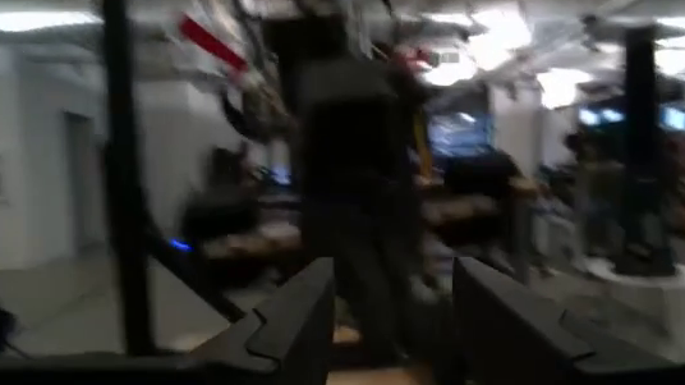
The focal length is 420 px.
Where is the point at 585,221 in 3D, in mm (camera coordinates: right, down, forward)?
(1552, 187, 2577)

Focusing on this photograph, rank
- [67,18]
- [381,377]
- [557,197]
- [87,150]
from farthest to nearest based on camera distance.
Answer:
[87,150] > [67,18] > [557,197] > [381,377]

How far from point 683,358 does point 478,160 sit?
2.71 m

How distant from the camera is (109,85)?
0.58 meters

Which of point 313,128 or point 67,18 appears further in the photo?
point 67,18

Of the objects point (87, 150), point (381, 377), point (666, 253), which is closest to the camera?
point (381, 377)

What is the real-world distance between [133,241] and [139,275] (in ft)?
0.17

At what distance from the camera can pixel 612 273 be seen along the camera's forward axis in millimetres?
1605

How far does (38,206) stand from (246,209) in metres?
5.59

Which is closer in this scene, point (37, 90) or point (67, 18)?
point (67, 18)

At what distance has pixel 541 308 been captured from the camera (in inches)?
2.79

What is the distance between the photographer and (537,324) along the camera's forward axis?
0.07 meters

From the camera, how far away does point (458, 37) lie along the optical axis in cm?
428.1

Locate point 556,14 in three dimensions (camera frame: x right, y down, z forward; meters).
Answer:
(2.102, -1.742, 4.018)

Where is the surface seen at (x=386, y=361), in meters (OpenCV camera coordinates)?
(0.070, 0.267, 0.646)

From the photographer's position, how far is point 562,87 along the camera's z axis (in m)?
4.67

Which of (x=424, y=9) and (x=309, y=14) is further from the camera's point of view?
(x=424, y=9)

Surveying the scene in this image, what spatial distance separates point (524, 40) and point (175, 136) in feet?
13.50

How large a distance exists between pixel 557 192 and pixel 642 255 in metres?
2.20

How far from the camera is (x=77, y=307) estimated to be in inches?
131.69

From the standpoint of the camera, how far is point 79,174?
5296mm

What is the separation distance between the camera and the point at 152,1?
3.83m

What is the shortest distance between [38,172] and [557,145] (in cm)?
591.8
